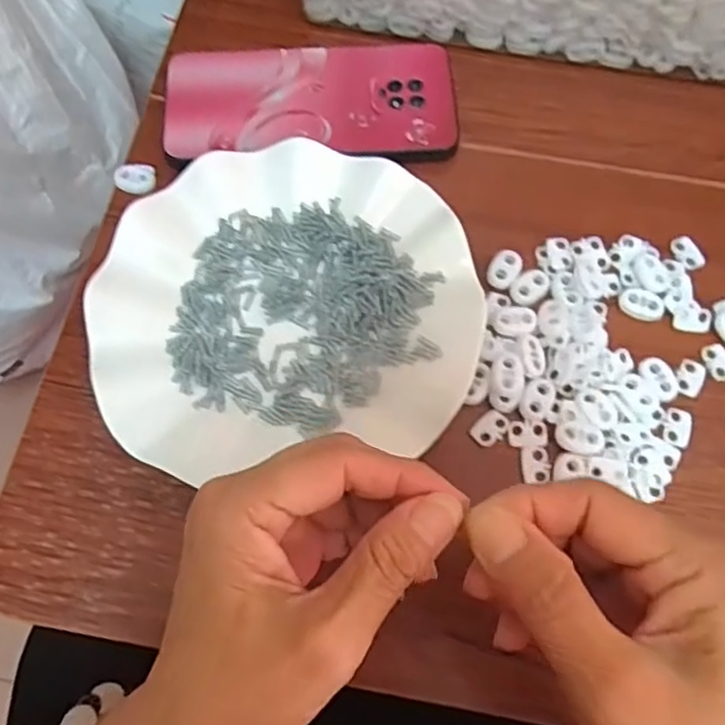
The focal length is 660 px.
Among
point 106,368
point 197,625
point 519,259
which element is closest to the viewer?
point 197,625

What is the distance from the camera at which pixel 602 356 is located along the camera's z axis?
332 millimetres

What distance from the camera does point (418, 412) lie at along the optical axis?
1.021ft

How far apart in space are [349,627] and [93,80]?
60.2cm

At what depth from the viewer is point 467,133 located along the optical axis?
1.274ft

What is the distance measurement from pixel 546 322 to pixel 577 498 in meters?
0.142

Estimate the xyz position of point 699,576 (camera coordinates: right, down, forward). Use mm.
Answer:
(98, 62, 192)

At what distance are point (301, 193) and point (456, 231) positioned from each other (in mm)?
85

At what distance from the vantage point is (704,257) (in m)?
0.357

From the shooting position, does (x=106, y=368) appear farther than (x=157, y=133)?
No

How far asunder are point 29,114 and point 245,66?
0.283 meters

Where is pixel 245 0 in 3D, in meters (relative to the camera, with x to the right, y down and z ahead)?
(-0.075, -0.232, 0.425)

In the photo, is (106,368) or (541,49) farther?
(541,49)

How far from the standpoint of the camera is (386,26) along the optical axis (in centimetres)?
40.7

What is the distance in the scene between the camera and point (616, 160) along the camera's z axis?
38.4 centimetres

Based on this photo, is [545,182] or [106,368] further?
[545,182]

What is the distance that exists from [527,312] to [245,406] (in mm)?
149

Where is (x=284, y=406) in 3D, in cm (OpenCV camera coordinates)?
(-3.7, 2.1, 31.7)

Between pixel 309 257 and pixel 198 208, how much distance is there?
63mm

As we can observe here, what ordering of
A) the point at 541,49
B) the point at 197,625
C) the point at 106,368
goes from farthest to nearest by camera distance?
1. the point at 541,49
2. the point at 106,368
3. the point at 197,625

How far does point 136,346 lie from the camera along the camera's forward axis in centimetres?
31.9

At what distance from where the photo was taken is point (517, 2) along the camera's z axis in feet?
1.228

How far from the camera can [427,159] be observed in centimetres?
37.8
